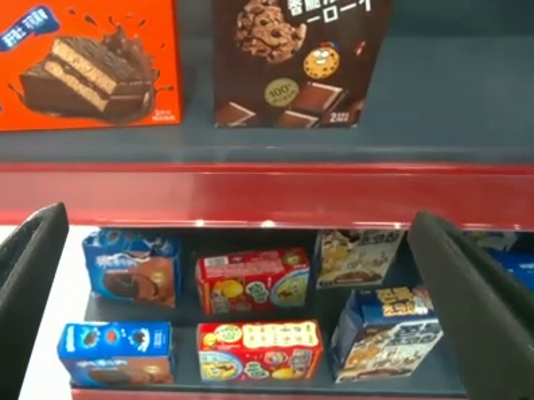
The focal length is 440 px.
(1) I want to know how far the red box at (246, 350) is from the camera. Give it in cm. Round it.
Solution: 53
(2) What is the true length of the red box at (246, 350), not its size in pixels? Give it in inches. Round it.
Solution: 6
